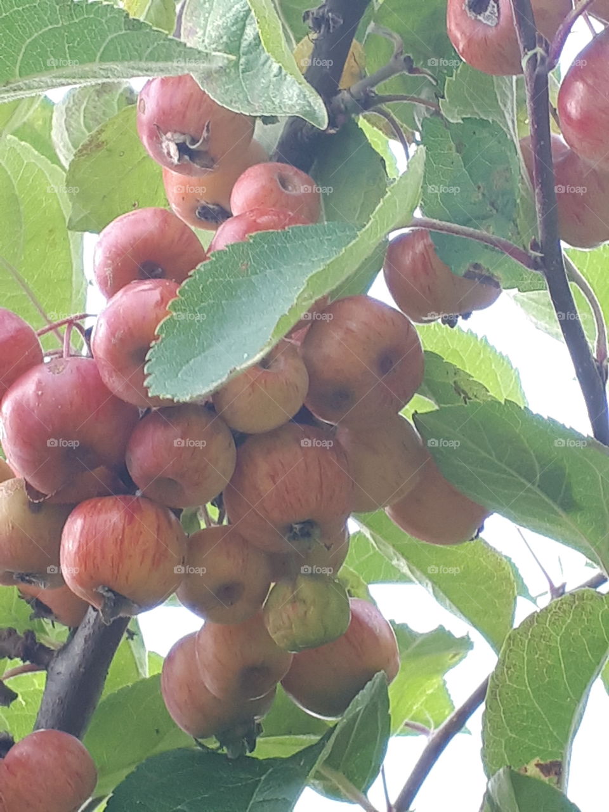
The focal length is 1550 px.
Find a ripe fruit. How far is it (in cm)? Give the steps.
Location: (289, 490)
Opposite edges: (252, 542), (328, 434)
Size in the image = sqrt((328 - 252)^2 + (542 - 434)^2) = 132 px
Actual size: about 3.9 cm
Depth = focal length * actual size / size in the image = 1550 * 3.9 / 132 = 45.8 cm
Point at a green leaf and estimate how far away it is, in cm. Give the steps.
Location: (263, 292)
Opposite edges: (148, 377), (421, 170)
Size in the image = sqrt((421 - 148)^2 + (377 - 170)^2) = 343 px
Actual size: about 8.8 cm
Depth = focal length * actual size / size in the image = 1550 * 8.8 / 343 = 39.8 cm
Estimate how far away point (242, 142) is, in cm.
51.4
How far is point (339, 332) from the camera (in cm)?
45.5
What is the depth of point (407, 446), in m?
0.486
